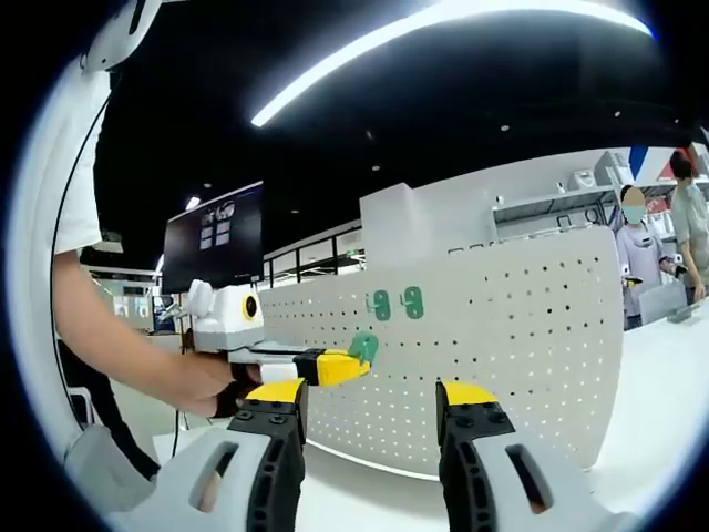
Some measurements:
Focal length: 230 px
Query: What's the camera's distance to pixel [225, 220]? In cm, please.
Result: 72.3 cm
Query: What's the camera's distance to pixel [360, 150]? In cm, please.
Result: 246.1 cm
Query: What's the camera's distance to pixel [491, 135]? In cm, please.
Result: 204.4 cm
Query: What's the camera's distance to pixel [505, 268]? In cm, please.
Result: 25.3 cm
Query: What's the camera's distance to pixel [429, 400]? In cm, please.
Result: 29.5 cm
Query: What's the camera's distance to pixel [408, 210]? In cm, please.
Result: 285.0 cm
